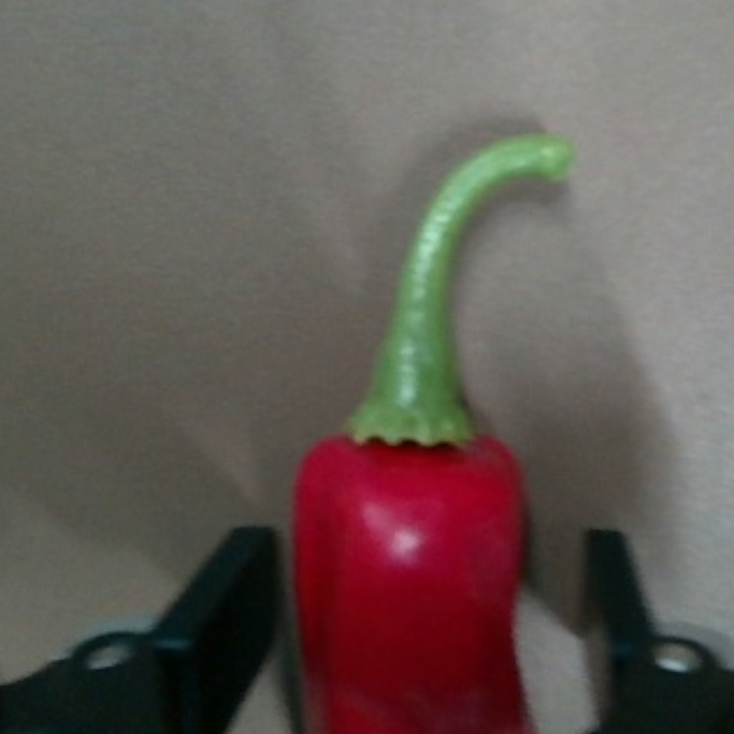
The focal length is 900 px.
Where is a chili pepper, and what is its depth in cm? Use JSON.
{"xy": [412, 621], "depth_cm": 12.3}
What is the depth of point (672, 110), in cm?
14.3
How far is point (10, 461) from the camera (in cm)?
14.7
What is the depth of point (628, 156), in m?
0.143
